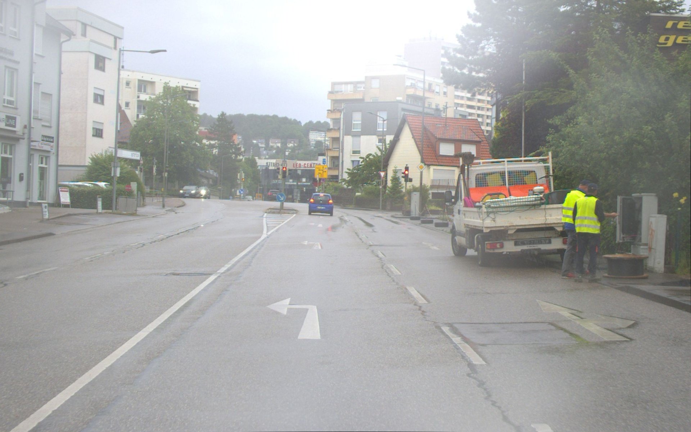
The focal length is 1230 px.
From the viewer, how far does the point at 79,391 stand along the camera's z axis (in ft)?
31.1

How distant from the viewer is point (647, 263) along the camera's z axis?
21518 mm

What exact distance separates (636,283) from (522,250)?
4.12 meters

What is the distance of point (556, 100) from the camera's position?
141 ft

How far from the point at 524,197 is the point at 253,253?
6.52 m

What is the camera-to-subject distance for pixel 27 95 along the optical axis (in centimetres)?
5388

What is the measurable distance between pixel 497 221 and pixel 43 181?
43301 mm

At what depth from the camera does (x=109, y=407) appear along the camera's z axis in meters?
8.73

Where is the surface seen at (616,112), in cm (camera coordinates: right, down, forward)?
(673, -242, 3036)

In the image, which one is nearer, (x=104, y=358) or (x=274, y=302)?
(x=104, y=358)

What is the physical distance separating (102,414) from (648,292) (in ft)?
38.6

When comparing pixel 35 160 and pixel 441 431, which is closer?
pixel 441 431

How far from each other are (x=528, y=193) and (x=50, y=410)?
19509mm

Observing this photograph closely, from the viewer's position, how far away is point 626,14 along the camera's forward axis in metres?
42.0

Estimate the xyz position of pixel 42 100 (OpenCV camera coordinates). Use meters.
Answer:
(-13.47, -4.93, 55.18)

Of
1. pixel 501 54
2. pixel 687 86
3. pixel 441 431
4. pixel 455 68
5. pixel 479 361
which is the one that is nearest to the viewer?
pixel 441 431

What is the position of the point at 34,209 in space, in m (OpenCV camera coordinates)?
(-12.96, -0.09, 51.69)

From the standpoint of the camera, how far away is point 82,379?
1002 cm

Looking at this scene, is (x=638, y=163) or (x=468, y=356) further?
(x=638, y=163)

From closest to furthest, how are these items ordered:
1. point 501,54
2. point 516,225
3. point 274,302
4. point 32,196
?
point 274,302 → point 516,225 → point 501,54 → point 32,196

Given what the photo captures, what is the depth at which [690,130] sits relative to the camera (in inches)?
943

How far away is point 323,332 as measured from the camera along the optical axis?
44.9 ft

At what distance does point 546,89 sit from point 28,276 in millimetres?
27201
